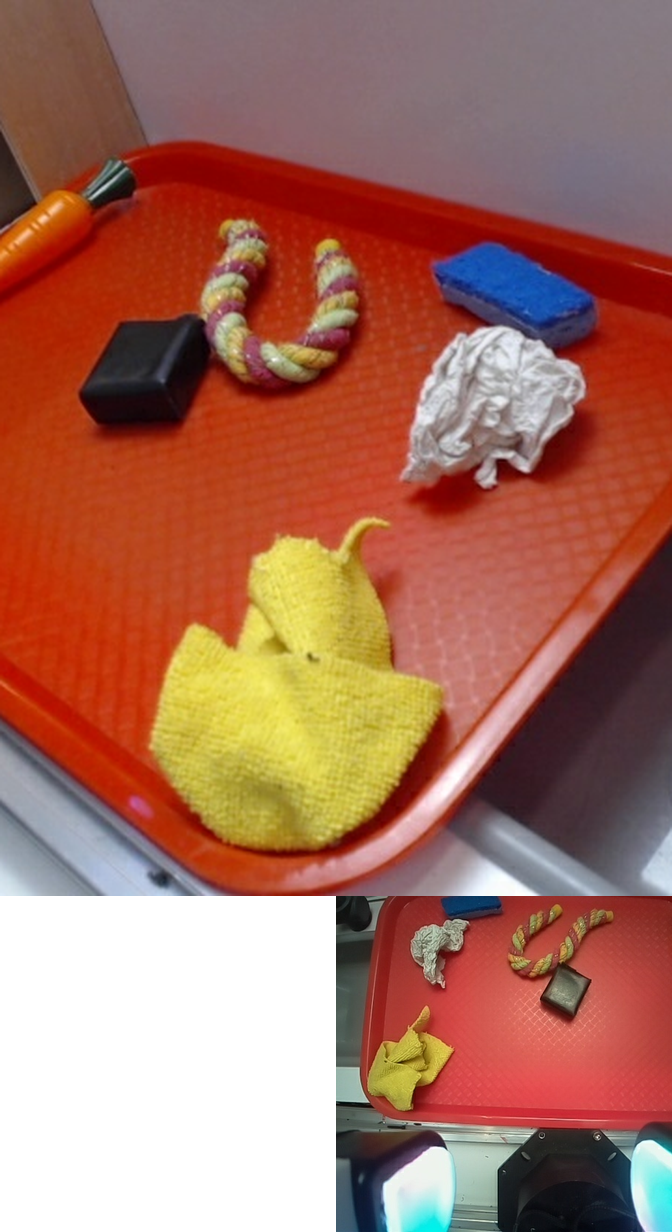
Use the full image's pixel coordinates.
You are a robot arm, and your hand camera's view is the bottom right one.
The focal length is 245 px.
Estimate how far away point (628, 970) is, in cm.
28.7
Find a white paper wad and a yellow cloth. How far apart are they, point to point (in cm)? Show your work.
White paper wad: at (435, 943), depth ≈ 27.0 cm
Yellow cloth: at (406, 1066), depth ≈ 25.8 cm
Gap in the image plane ≈ 14.2 cm
Depth gap = 27.0 - 25.8 = 1.2 cm
Distance = sqrt(gap in the image plane^2 + depth gap^2) = sqrt(14.2^2 + 1.2^2) = 14.3 cm
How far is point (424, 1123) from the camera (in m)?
0.283
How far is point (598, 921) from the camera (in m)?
0.283
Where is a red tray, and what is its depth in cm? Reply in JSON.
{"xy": [606, 1070], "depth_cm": 28.0}
